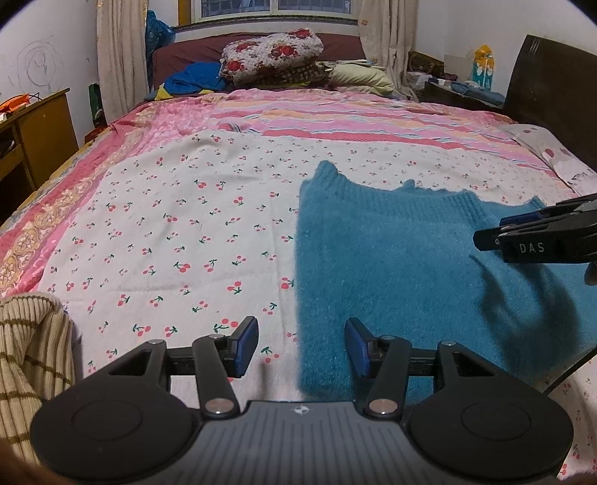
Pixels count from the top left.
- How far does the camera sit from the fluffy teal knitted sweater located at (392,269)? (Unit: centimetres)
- Estimated at 21.9 cm.
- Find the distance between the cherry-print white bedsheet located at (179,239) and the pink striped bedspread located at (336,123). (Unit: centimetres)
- It comes to 51.2 cm.
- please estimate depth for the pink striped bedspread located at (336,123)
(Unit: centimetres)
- That's 63.1 cm.
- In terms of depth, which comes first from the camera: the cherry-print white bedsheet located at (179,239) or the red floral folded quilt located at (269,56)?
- The cherry-print white bedsheet is closer to the camera.
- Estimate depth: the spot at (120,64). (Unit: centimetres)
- Approximately 133.9 cm.
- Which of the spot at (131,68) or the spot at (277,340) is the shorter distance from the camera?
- Closer: the spot at (277,340)
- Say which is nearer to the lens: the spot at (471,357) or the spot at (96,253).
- Closer: the spot at (471,357)
